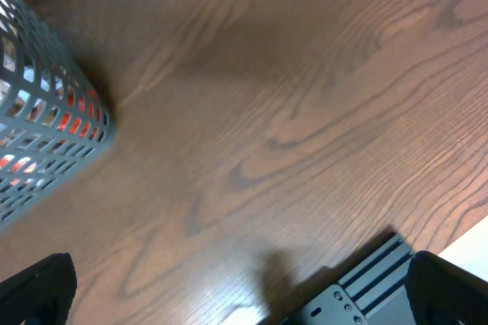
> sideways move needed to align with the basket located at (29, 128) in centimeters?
left by 20.7 centimetres
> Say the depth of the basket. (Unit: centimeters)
29.2 centimetres
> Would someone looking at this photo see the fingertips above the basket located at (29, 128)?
no
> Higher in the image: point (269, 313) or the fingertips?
the fingertips
